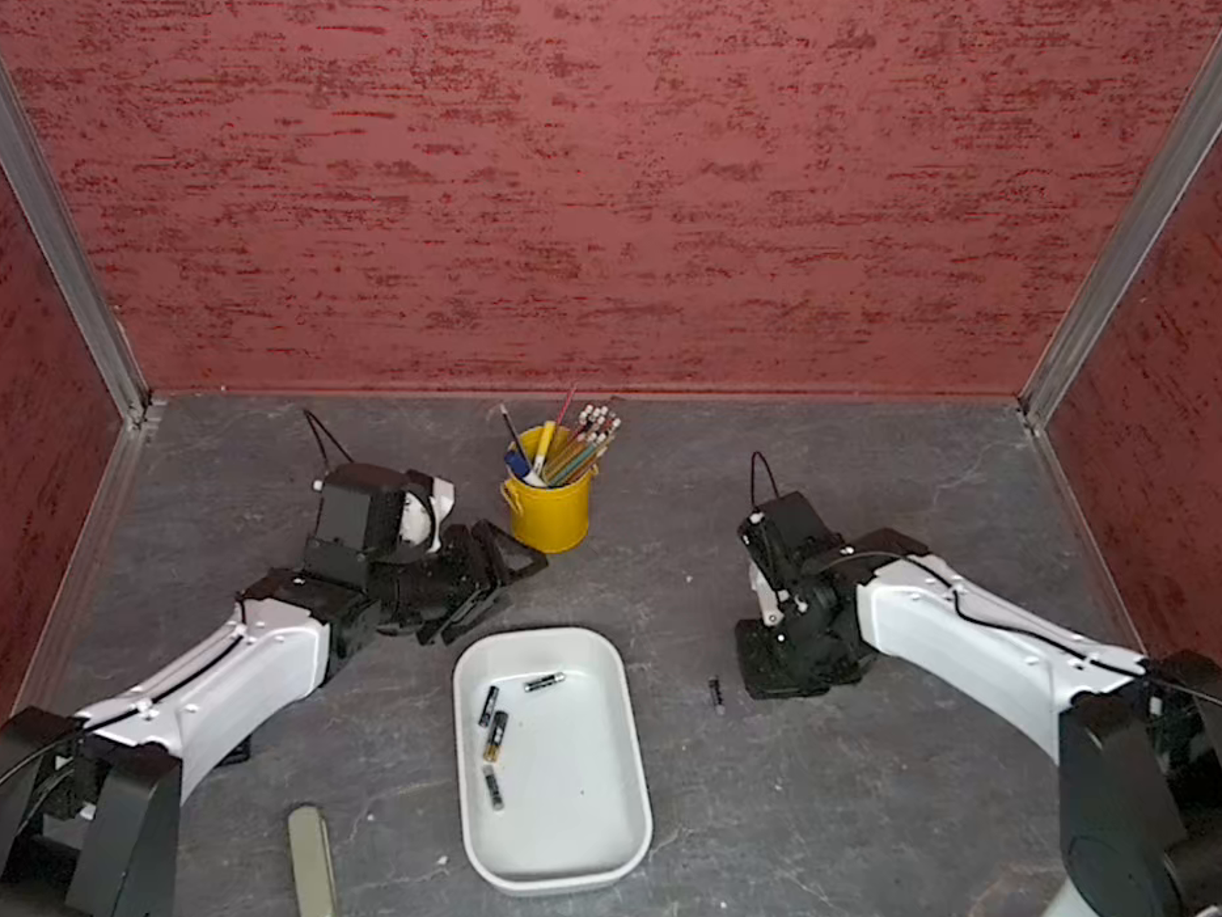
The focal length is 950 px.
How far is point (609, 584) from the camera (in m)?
1.057
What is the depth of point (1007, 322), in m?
1.183
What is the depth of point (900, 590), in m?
0.626
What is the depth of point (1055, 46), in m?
0.915
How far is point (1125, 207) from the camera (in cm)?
104.4
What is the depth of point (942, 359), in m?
1.229
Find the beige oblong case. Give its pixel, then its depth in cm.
(320, 901), 81.0 cm
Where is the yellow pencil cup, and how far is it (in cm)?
(558, 516), 104.2 cm
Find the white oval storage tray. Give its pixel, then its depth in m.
(545, 722), 0.944 m
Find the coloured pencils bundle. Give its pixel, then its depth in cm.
(569, 446), 98.5 cm
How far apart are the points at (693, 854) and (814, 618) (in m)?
0.306
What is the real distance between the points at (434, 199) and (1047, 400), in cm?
82.7
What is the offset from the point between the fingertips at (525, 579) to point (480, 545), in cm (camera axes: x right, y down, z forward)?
-3.7, -3.6, -7.8
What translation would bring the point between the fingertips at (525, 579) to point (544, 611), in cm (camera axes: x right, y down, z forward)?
1.7, 5.1, 16.6
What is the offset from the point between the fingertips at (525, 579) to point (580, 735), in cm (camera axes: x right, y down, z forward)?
5.3, 15.9, 5.8
